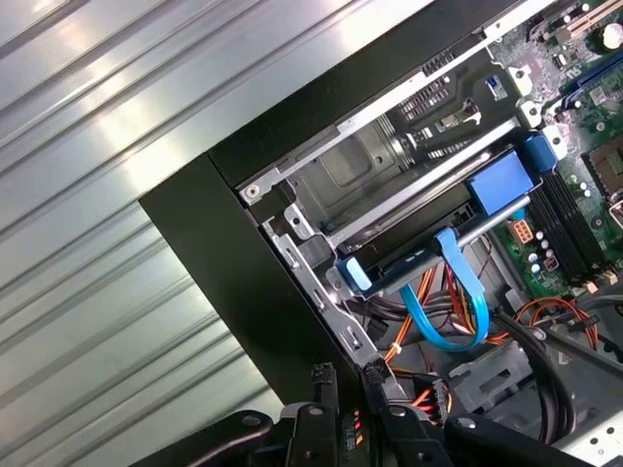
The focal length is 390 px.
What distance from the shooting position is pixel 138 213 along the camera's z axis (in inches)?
13.20

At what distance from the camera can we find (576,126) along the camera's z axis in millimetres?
332

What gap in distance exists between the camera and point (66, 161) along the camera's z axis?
32.8 cm

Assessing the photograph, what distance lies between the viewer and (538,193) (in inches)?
12.99

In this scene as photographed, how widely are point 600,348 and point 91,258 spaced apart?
480mm

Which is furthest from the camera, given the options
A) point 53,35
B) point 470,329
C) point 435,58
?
point 53,35

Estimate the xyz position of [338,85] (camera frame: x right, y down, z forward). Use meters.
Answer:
(0.011, -0.064, 0.161)

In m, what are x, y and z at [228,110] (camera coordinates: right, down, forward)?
(-0.072, -0.110, 0.331)

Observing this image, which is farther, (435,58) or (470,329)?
(470,329)

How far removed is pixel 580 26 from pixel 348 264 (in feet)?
1.009

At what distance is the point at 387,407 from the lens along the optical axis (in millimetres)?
115

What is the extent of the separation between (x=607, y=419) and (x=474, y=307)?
100mm

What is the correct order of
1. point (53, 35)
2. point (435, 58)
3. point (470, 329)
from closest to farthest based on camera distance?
point (435, 58) → point (470, 329) → point (53, 35)

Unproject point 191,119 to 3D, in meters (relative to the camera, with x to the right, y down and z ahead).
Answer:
(-0.103, -0.103, 0.330)

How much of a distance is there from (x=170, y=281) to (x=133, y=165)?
106 millimetres

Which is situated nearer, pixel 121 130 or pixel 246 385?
pixel 121 130

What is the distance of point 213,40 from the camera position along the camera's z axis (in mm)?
325

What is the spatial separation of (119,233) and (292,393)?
239 millimetres

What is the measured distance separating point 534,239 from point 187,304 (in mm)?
315

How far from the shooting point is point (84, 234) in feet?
1.097

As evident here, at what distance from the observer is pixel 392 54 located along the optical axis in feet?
0.529

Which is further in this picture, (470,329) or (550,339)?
(550,339)

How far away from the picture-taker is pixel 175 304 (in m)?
0.344
